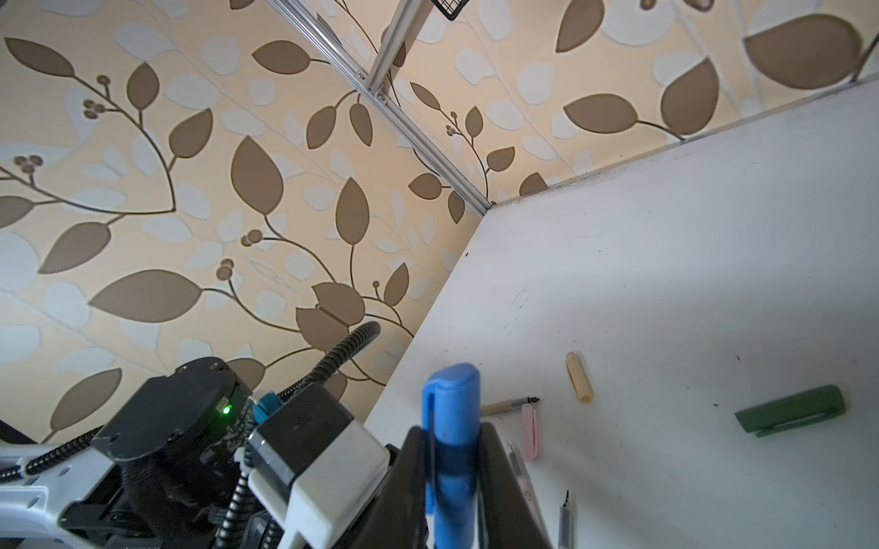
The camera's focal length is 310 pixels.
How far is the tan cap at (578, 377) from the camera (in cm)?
32.8
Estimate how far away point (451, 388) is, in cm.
8.0
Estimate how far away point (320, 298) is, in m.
0.722
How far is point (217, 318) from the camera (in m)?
0.629
